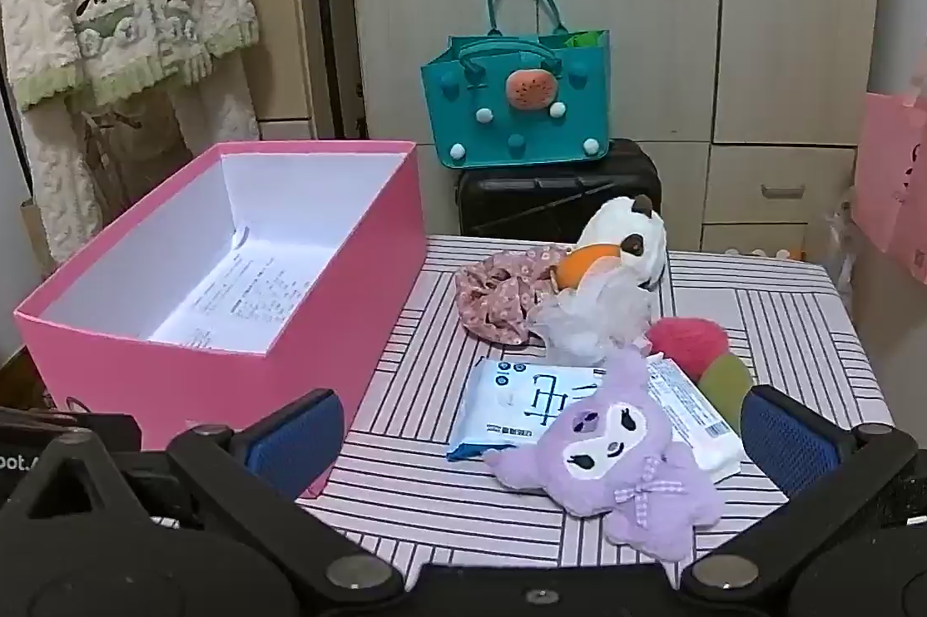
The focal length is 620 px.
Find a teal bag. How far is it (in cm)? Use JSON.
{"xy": [529, 99], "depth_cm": 97.7}
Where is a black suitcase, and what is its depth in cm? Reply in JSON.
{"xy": [510, 200], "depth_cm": 105.7}
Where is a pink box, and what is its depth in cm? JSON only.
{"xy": [260, 279], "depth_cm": 52.2}
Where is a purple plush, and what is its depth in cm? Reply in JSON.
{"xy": [607, 456], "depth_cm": 30.5}
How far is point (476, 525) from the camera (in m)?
0.314
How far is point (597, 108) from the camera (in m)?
1.018
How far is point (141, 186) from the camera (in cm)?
137.9
